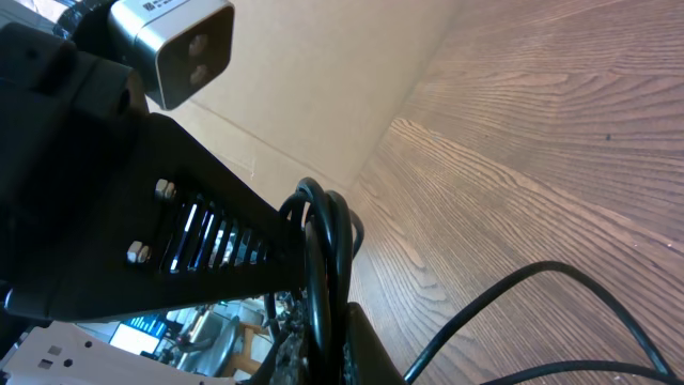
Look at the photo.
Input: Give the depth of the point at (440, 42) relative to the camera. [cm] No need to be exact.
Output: Looks like 82 centimetres.
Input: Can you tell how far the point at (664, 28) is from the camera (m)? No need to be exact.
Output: Close to 0.31 metres.
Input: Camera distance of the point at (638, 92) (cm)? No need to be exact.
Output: About 31 centimetres from the camera.
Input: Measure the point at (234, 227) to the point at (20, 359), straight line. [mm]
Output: ~273 millimetres
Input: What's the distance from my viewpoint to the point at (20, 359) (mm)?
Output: Depth: 263 millimetres.
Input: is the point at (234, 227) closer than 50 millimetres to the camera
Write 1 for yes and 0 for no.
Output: 0
